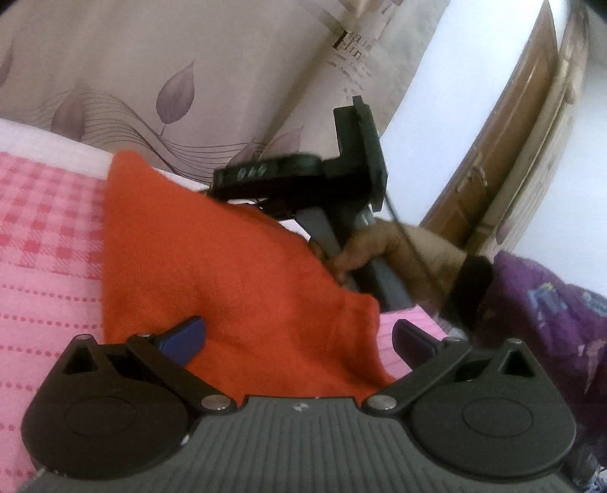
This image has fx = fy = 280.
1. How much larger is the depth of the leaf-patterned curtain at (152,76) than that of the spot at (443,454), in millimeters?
approximately 244 mm
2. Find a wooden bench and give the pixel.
no wooden bench in this image
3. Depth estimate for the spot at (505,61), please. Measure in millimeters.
approximately 627 mm
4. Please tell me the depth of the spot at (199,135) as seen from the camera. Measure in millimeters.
approximately 381 mm
